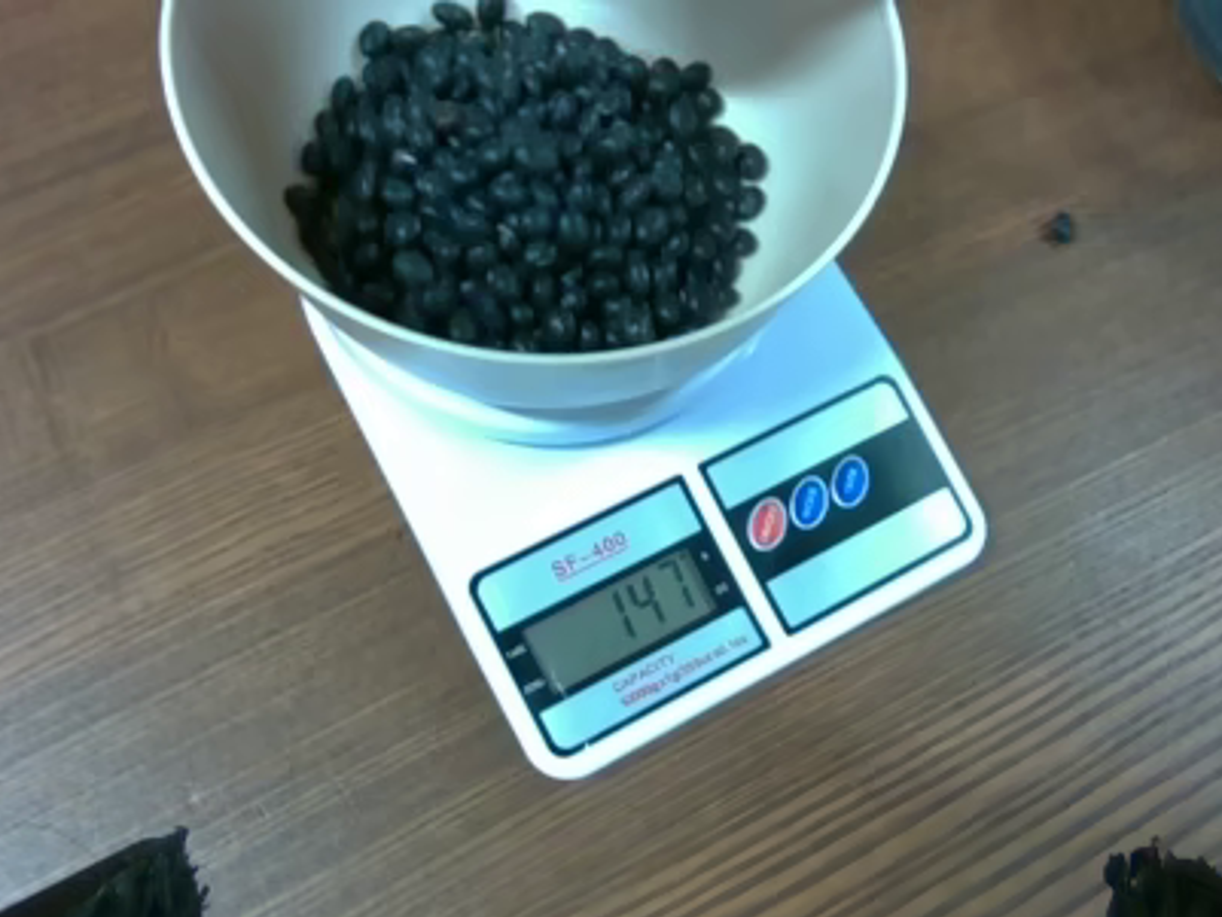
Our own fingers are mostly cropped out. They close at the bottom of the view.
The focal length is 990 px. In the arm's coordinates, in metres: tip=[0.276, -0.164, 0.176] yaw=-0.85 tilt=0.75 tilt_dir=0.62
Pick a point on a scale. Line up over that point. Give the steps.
Scale: at (668, 537)
Spot straight below the gripper: (615, 865)
Error right in the picture ≈ 0.011 m
Error up in the picture ≈ 0.089 m
Picture right, in the arm's axes = (cos(yaw), sin(yaw)) = (cos(-0.85), sin(-0.85)) = (0.660, -0.751)
Picture up, in the arm's axes = (-sin(yaw), cos(yaw)) = (0.751, 0.660)
Move = error right × picture right + error up × picture up = 0.011 × (0.660, -0.751) + 0.089 × (0.751, 0.660) = (0.074, 0.050) m
Goal = tip + move = (0.276, -0.164) + (0.074, 0.050) = (0.350, -0.114) m
Distance to move = √(0.074² + 0.050²) = 0.089 m
Lined up already (within 0.02 m)? 0.089 ≥ 0.02, so no
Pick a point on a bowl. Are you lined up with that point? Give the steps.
Bowl: at (806, 56)
Spot straight below the gripper: (615, 865)
Error right in the picture ≈ 0.042 m
Error up in the picture ≈ 0.212 m
Picture right, in the arm's axes = (cos(yaw), sin(yaw)) = (cos(-0.85), sin(-0.85)) = (0.660, -0.751)
Picture up, in the arm's axes = (-sin(yaw), cos(yaw)) = (0.751, 0.660)
Move = error right × picture right + error up × picture up = 0.042 × (0.660, -0.751) + 0.212 × (0.751, 0.660) = (0.187, 0.108) m
Goal = tip + move = (0.276, -0.164) + (0.187, 0.108) = (0.463, -0.056) m
Distance to move = √(0.187² + 0.108²) = 0.216 m
Lined up (within 0.02 m)? 0.216 ≥ 0.02, so no
